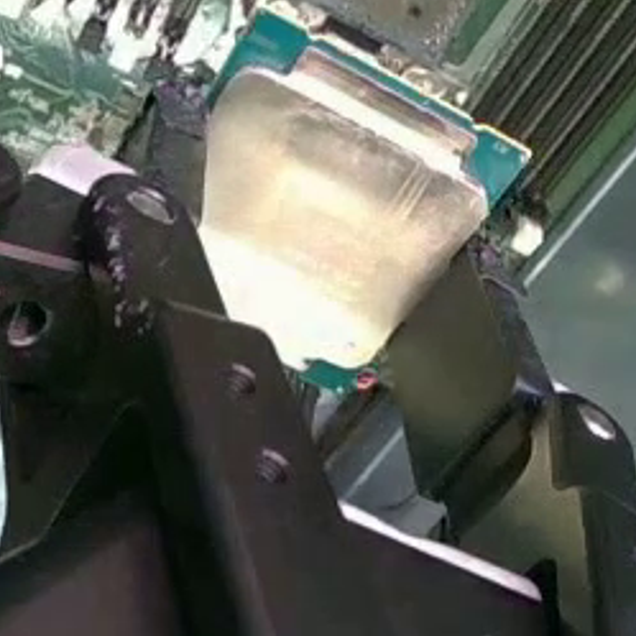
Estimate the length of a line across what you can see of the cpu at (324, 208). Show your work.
Real size ≈ 4.0 cm
Endpoints: (205, 142), (440, 273)
Size in the image = √((440 - 205)² + (273 - 142)²) = 269 px
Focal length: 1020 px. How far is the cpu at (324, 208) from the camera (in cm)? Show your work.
Depth = focal length · real size / size in the image = 1020 · 4.0 / 269 = 15.2 cm
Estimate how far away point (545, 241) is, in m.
0.33
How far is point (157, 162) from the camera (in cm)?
12.9
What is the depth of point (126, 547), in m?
0.07
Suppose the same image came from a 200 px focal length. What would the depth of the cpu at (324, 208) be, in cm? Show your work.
Depth = focal length · real size / size in the image = 200 · 4.0 / 269 = 3.0 cm
